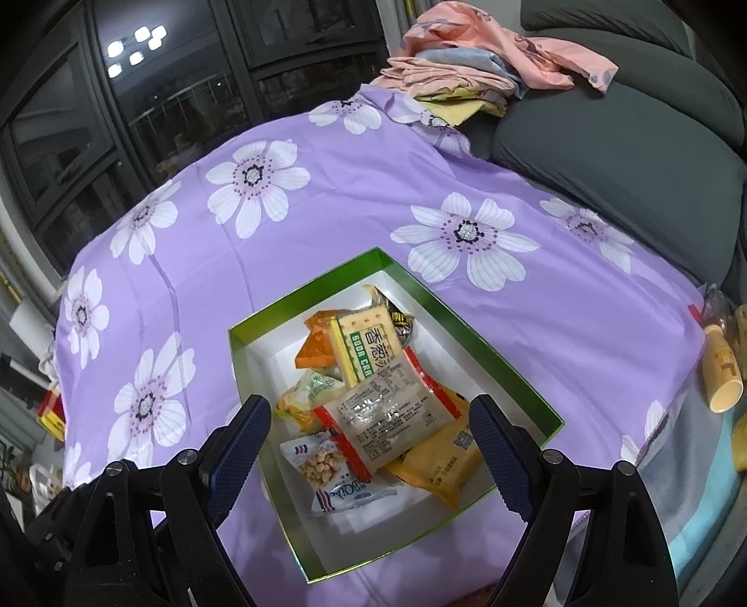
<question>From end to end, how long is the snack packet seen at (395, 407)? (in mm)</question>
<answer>90</answer>
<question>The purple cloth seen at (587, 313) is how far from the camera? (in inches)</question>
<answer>11.2</answer>
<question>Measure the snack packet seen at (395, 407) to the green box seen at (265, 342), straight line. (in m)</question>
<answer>0.187</answer>
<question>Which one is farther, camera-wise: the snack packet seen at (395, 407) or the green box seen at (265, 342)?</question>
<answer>green box</answer>
